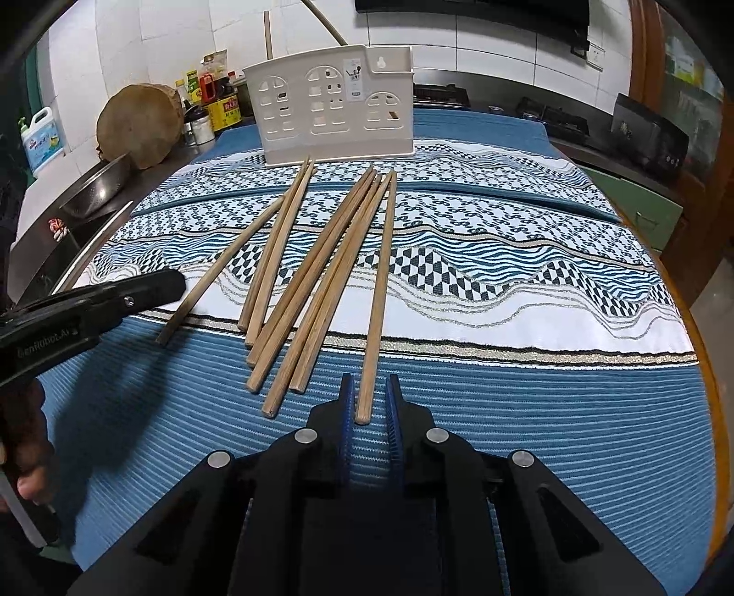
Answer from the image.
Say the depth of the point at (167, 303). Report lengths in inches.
5.1
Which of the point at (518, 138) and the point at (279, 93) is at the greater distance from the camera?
point at (518, 138)
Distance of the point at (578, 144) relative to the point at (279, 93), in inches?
31.3
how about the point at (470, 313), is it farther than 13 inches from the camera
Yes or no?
no
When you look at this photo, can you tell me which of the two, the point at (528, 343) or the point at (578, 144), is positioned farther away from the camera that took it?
point at (578, 144)
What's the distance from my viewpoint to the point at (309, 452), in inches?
2.9
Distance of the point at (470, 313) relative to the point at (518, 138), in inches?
15.8
